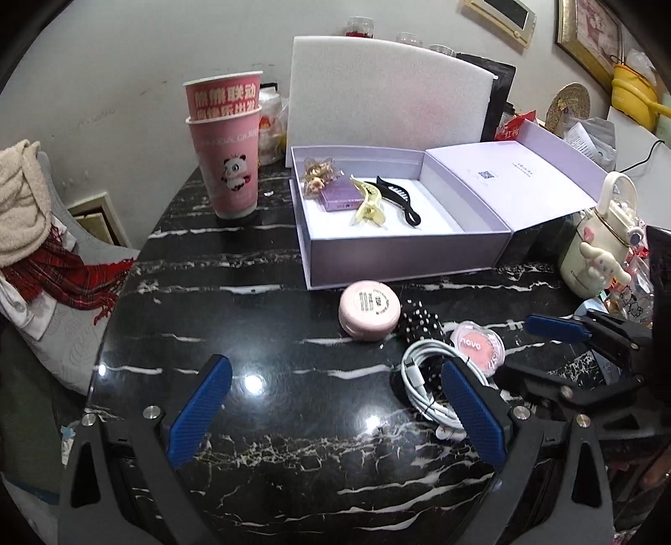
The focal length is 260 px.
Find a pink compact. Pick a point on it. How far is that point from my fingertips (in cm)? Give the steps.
Where the fingertips would meet: pixel (334, 350), depth ≈ 13.1 cm
Pink compact: pixel (369, 311), depth ≈ 19.4 cm
Forward = object depth − fingertip depth = 19.4 − 13.1 = 6.3 cm
Right of the fingertips ≈ 2.7 cm
Down from the fingertips ≈ -1.4 cm
Total distance = √(forward² + right² + down²) = √(6.3² + 2.7² + (-1.4)²) = 7.0 cm
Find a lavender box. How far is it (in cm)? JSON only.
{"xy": [478, 193], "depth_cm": 27.6}
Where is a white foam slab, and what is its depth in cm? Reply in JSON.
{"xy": [357, 91], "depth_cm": 32.1}
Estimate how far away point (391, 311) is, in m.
0.196
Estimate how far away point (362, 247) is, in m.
0.206
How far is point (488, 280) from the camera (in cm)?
26.0
